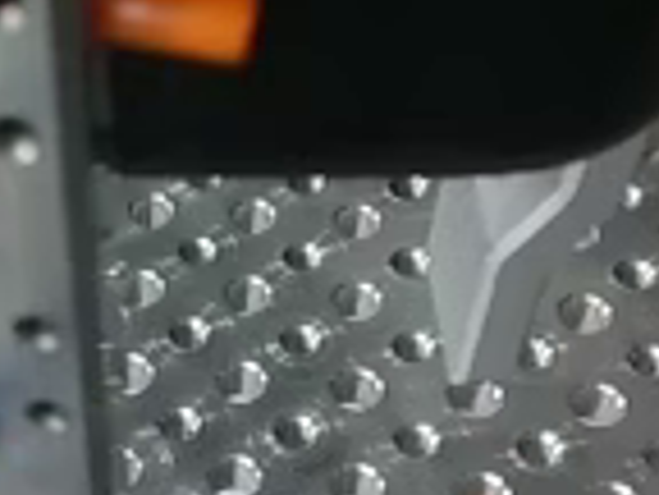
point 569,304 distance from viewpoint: 0.261 m.
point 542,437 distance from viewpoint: 0.240 m.
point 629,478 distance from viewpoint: 0.236 m.
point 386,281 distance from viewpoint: 0.260 m.
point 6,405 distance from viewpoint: 0.076 m.
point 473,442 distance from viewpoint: 0.238 m.
